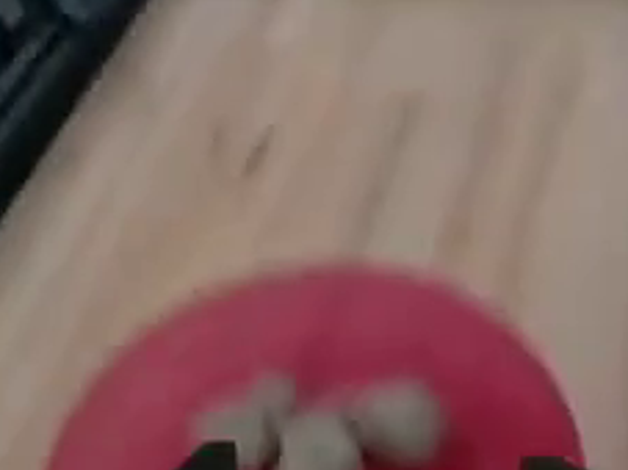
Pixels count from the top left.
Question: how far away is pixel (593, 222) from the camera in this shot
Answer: approximately 27.3 cm

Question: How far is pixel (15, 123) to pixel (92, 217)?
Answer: approximately 5.0 cm

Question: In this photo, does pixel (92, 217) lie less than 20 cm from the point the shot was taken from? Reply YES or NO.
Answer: NO

